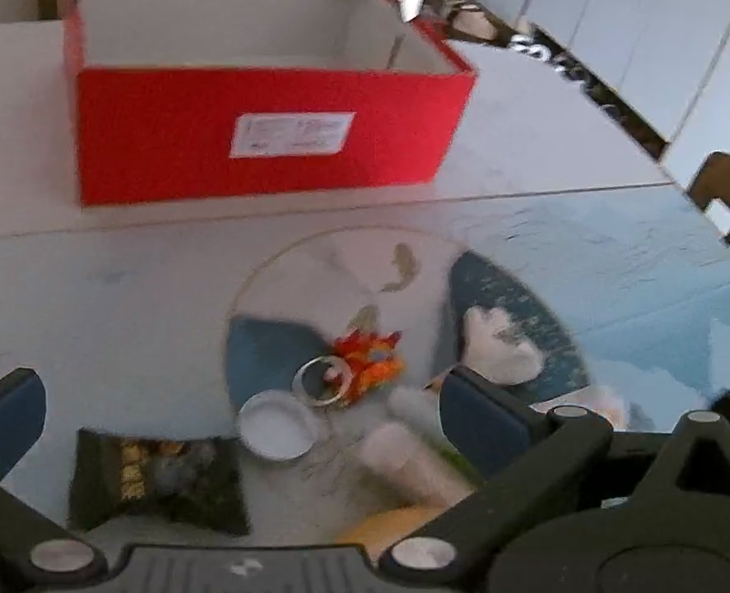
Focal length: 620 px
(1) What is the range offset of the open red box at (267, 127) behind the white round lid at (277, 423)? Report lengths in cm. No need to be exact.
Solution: 7cm.
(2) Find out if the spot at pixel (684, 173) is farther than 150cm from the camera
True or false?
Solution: True.
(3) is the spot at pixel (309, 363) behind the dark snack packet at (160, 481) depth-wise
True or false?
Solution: True.
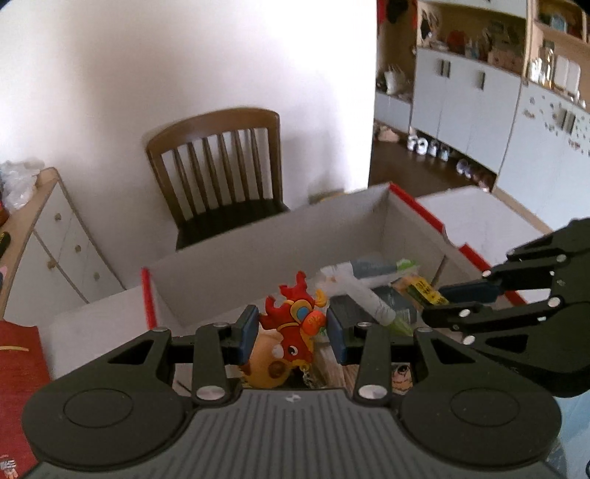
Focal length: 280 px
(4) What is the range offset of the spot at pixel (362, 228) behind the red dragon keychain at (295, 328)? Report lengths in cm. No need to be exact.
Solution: 17cm.
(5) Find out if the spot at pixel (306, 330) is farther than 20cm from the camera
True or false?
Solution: False.
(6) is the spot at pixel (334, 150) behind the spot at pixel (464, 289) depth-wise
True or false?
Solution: True.
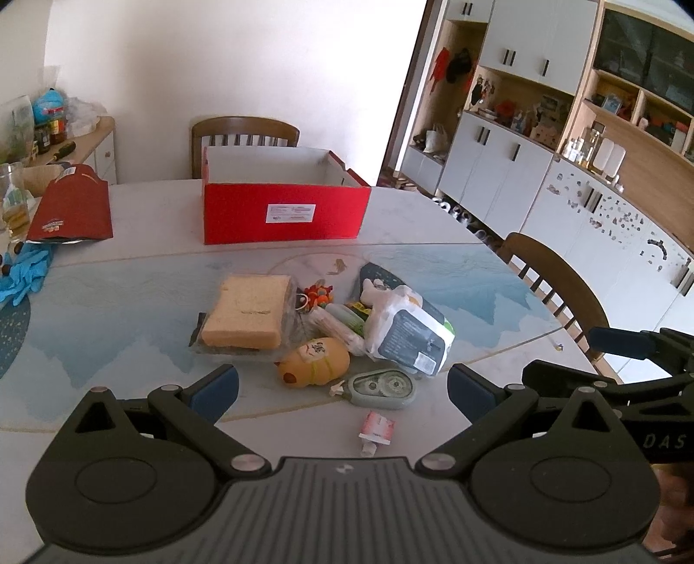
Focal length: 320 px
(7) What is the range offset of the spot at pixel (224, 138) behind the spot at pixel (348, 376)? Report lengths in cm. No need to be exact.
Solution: 83cm.
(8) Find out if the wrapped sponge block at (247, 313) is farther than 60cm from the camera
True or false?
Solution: False.
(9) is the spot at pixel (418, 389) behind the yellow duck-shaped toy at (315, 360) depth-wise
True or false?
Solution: True.
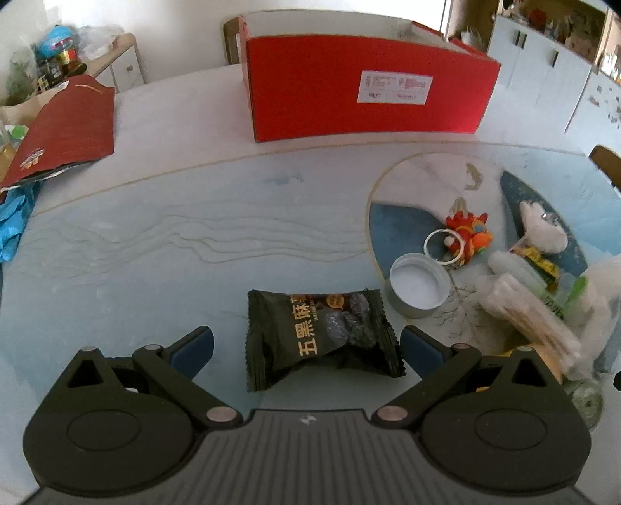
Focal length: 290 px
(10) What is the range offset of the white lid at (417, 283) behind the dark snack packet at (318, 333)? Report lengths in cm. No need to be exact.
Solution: 4cm.
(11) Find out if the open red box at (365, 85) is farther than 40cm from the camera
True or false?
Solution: False.
